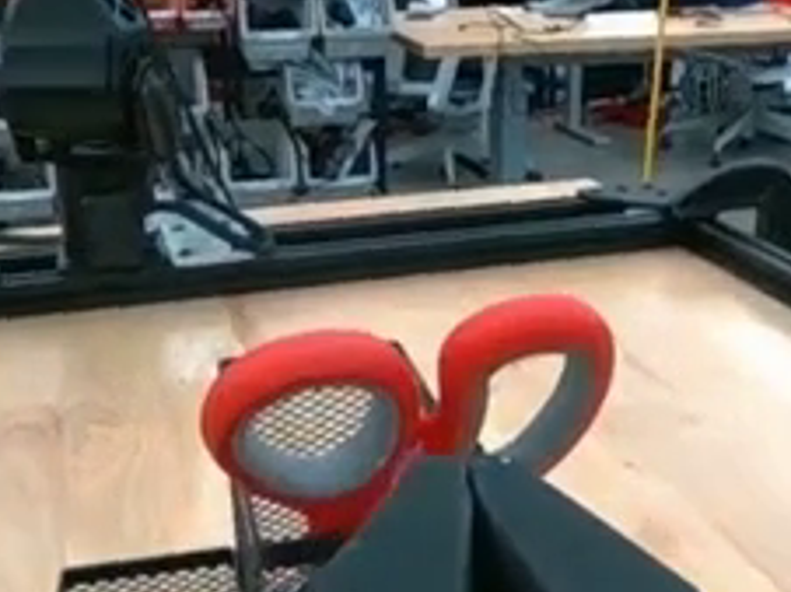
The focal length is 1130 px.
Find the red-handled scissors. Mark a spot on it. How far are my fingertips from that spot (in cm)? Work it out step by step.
Where the fingertips would meet: at (457, 496), depth: about 10.9 cm
Red-handled scissors: at (323, 418), depth: about 21.2 cm
Ahead = object depth - fingertip depth = 21.2 - 10.9 = 10.3 cm
Right of the fingertips: about -1.5 cm
Down from the fingertips: about 0.3 cm
Straight-line distance = sqrt(ahead^2 + right^2 + down^2) = sqrt(10.3^2 + (-1.5)^2 + 0.3^2) = 10.4 cm
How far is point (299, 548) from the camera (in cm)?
23.0
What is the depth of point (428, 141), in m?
3.71
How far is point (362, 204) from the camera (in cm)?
80.2
